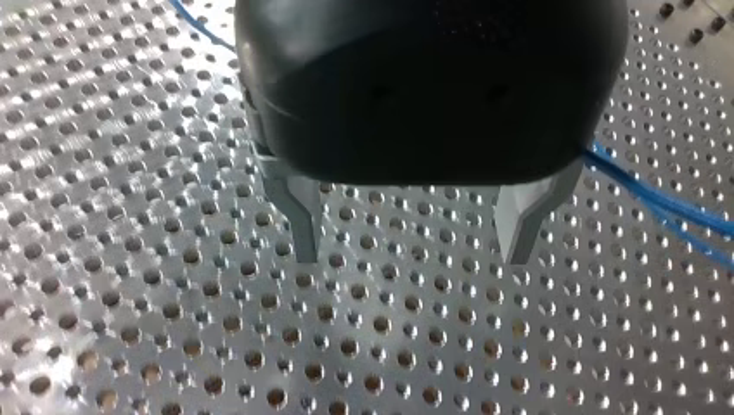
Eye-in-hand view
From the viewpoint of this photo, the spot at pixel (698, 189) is 0.334m away.
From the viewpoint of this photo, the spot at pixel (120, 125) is 0.291m away.
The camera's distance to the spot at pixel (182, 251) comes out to 0.263m.
